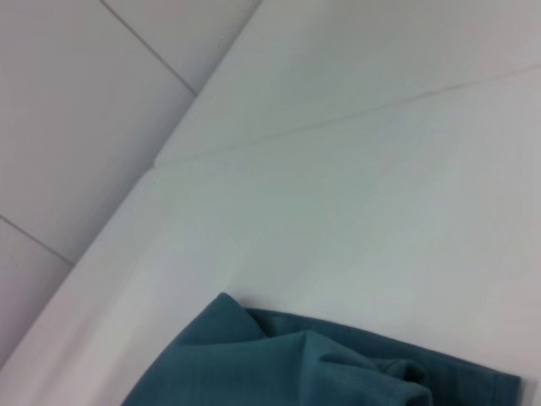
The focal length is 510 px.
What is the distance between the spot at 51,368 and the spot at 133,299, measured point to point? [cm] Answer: The spot at 51,368 and the spot at 133,299 sit about 13.8 centimeters from each other.
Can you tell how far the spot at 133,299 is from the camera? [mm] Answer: In this image, the depth of the spot at 133,299 is roughly 588 millimeters.
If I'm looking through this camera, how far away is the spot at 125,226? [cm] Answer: The distance from the camera to the spot at 125,226 is 76.4 centimeters.
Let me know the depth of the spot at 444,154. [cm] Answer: The distance between the lens and the spot at 444,154 is 38.9 centimeters.
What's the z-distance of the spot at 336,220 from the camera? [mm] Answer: Relative to the camera, the spot at 336,220 sits at a depth of 426 millimeters.
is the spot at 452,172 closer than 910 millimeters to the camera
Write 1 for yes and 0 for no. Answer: 1
